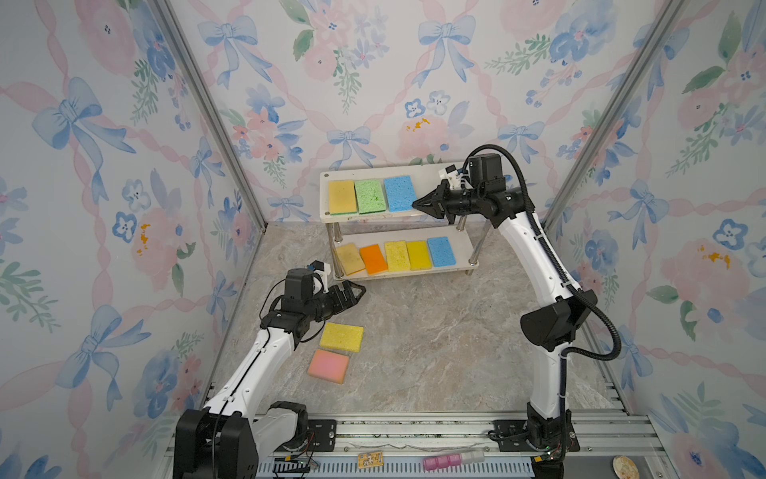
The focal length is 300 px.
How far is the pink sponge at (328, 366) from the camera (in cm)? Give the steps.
Actual size ≈ 11.2 cm
Edge pixels: (310, 362), (346, 371)
Apparent size = √((346 - 310)² + (371 - 362)²) = 37 px
Depth = focal length × actual size / apparent size = 300 × 11.2 / 37 = 90.8 cm
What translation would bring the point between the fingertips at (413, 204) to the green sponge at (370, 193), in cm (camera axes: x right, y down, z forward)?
-11.3, -3.4, 2.0
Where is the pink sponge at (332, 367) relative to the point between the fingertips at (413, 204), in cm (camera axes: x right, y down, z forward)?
-22.4, 45.3, 7.9
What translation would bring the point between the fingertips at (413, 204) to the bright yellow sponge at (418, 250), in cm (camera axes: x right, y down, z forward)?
4.1, 11.4, 27.0
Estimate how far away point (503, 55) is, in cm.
80.4
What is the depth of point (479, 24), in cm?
75.6
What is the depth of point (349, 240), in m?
1.085
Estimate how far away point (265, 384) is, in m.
0.488
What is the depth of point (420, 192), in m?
0.827
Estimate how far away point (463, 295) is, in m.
1.025
